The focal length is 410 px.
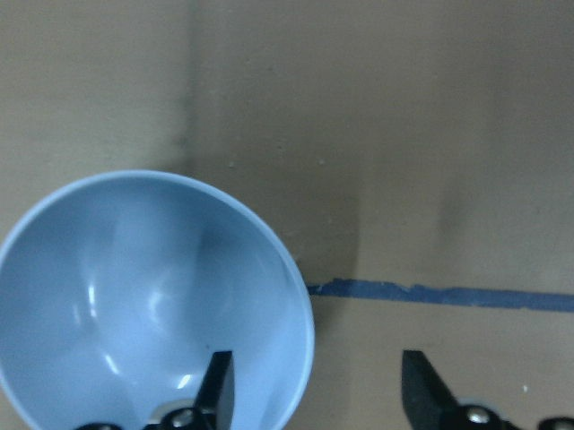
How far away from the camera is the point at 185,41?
0.21 m

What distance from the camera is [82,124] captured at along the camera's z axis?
0.21 meters

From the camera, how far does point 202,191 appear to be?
176 mm

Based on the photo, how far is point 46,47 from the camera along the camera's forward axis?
0.21m

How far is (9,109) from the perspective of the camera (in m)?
0.21

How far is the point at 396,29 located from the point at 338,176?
77 mm

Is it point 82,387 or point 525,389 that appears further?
point 525,389

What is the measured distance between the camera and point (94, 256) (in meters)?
0.20

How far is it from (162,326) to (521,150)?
20.6cm

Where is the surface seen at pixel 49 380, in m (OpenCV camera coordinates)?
(-0.110, 0.076, 0.189)

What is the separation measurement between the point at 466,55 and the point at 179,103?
145mm

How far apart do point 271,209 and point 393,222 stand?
0.07 m

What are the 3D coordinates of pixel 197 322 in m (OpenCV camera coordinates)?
(-0.048, 0.056, 0.216)

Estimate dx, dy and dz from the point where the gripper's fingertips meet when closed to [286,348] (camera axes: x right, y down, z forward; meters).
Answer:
(-0.014, 0.004, 0.034)

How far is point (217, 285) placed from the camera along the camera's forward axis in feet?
0.70

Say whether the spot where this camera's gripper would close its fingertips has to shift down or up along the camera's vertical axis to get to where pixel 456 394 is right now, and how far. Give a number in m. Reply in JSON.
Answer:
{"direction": "down", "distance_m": 0.044}

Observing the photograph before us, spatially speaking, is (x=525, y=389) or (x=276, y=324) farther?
(x=525, y=389)

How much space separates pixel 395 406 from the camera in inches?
9.28

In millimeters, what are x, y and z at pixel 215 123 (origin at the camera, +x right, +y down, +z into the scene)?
(-38, -47, 212)

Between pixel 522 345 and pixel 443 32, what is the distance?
6.79 inches

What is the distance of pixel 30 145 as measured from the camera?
8.47 inches

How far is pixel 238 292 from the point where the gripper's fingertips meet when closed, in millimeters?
66

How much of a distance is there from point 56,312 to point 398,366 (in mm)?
178

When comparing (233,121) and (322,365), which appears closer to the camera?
(233,121)

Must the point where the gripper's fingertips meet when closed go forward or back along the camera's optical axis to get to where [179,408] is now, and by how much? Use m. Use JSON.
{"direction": "back", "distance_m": 0.051}
